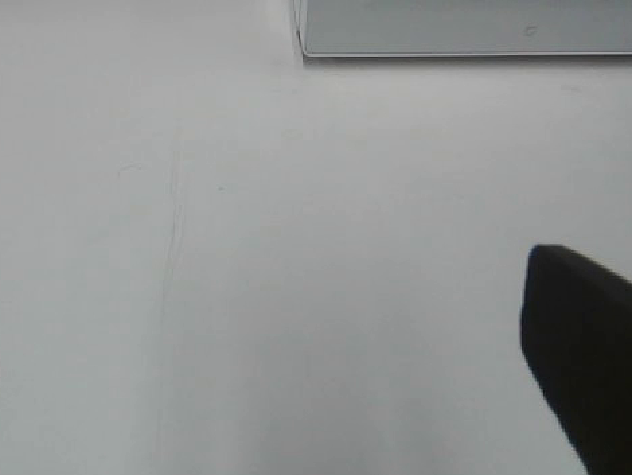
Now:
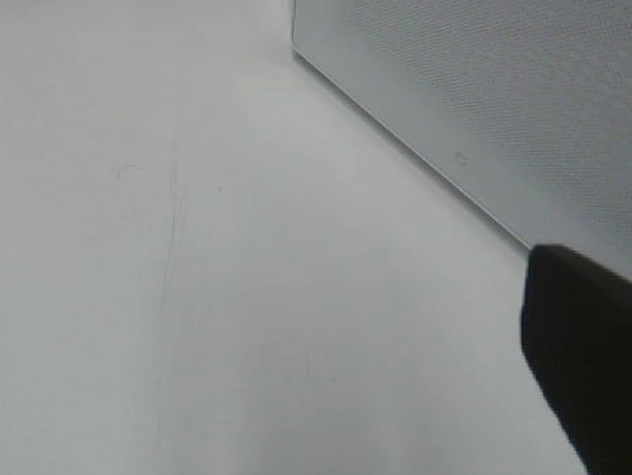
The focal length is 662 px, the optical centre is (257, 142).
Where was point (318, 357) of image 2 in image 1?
[320, 357]
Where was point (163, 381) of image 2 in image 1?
[165, 381]
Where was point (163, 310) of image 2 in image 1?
[165, 310]
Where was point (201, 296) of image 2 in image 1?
[203, 297]
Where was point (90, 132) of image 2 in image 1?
[91, 132]
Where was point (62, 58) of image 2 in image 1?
[63, 58]
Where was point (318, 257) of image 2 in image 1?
[319, 257]
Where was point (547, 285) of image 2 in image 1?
on the gripper
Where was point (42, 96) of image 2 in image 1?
[43, 96]
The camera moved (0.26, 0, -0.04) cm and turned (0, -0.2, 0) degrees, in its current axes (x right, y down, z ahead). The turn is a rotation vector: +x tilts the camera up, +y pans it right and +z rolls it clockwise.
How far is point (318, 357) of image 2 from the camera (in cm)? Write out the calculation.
In image 1: (320, 357)
Lens distortion: small
With the camera's turn undone = (320, 357) rotated by (0, 0.2, 0) degrees = (322, 357)
Shift in x = 322 - 318 = 4 px, too small to triangulate
Depth ≈ 38.2 cm
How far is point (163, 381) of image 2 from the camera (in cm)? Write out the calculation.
In image 1: (165, 381)
Lens distortion: small
With the camera's turn undone = (165, 381) rotated by (0, 0.2, 0) degrees = (167, 381)
Shift in x = 167 - 163 = 4 px, too small to triangulate
Depth ≈ 37.1 cm
